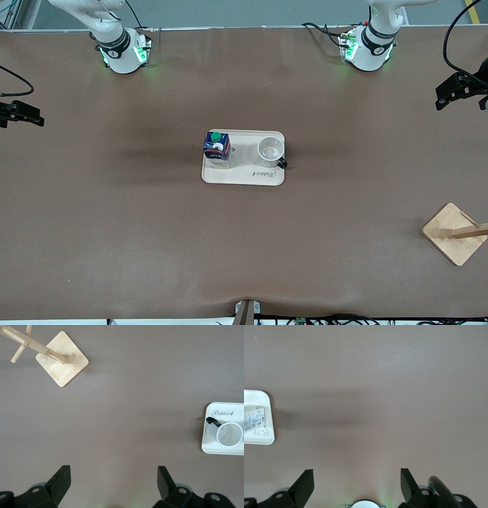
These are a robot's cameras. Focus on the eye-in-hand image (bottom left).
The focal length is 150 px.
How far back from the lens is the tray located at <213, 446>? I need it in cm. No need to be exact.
63cm
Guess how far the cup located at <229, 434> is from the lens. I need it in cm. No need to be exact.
60cm
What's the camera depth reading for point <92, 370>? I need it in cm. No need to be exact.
60cm
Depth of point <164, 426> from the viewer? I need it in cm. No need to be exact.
63cm
